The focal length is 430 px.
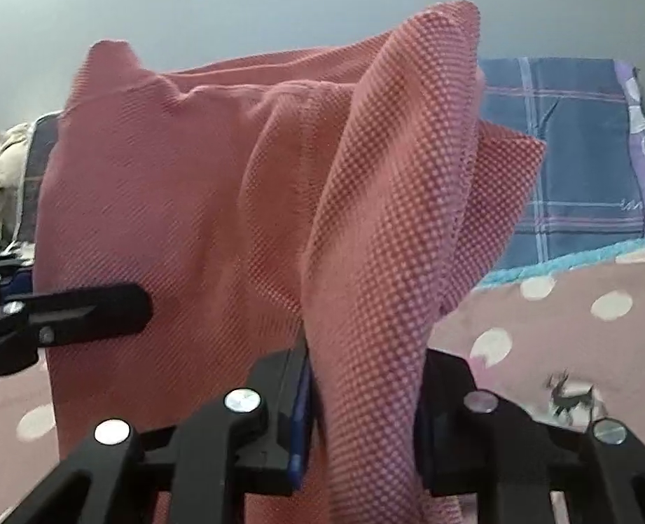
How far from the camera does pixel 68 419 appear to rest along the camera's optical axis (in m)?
0.15

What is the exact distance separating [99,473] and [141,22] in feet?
4.95

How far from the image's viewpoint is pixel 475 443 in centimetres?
6.9

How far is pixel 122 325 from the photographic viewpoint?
0.14 m

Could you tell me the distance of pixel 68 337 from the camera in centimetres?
12.4

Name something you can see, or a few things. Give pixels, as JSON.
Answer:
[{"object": "garment", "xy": [218, 212]}]

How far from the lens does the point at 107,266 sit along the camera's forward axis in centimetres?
14.5

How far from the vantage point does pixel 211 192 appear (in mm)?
150

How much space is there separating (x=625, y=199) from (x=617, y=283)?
1.282ft

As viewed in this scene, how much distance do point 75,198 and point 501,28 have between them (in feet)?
3.95

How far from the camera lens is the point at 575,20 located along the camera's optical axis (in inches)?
36.99

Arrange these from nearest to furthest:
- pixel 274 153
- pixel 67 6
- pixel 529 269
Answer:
pixel 274 153 < pixel 529 269 < pixel 67 6

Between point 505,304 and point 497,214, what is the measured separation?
0.65 meters

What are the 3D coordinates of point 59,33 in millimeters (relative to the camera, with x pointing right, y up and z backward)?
(-1041, 831, -1267)

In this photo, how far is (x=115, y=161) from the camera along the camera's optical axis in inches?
5.98

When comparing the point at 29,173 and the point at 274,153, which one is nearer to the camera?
the point at 274,153

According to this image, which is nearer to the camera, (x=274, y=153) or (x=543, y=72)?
(x=274, y=153)

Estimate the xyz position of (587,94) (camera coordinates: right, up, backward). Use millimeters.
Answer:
(662, 406, -872)
